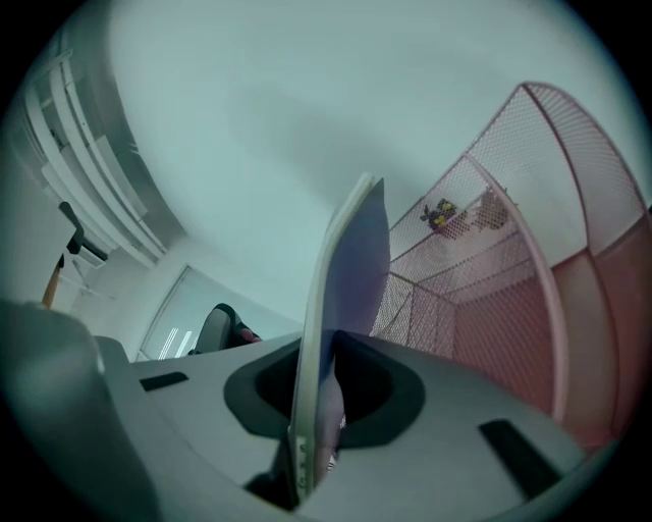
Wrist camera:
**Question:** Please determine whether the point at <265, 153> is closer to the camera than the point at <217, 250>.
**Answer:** Yes.

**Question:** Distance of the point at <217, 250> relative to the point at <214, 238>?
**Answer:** 0.212 meters.

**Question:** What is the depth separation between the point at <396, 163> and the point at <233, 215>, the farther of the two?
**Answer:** 0.402 meters.

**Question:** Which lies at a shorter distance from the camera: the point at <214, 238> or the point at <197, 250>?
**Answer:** The point at <214, 238>.

